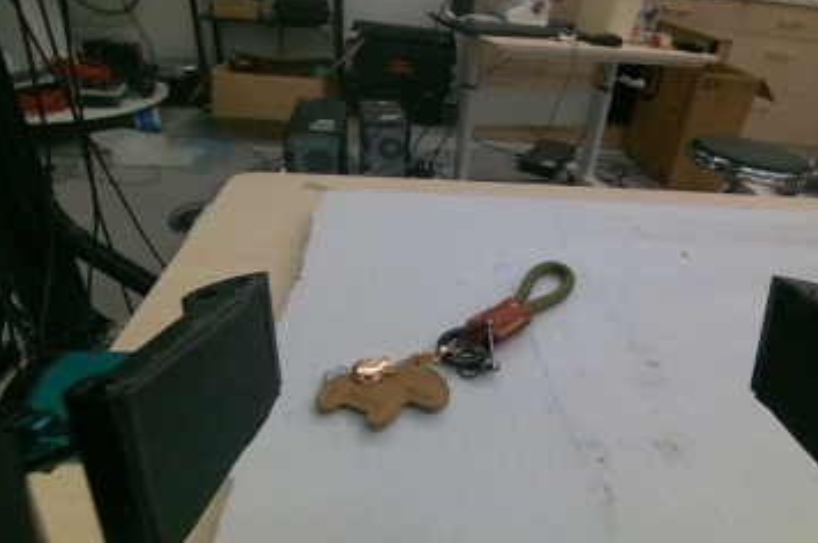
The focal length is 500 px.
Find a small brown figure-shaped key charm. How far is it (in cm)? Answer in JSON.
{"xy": [381, 387], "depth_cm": 22.8}
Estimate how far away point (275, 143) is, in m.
2.340
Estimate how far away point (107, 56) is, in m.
2.397
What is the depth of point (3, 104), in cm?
79.6
